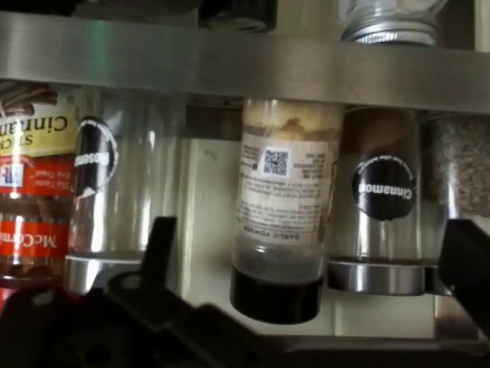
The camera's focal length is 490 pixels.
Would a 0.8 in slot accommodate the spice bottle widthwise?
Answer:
No
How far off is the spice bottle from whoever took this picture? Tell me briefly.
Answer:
Roughly 7.2 in from the viewpoint.
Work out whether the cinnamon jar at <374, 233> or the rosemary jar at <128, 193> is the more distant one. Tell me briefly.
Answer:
I'd go with the cinnamon jar.
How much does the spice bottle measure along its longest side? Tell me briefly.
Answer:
About 3.3 in, I think.
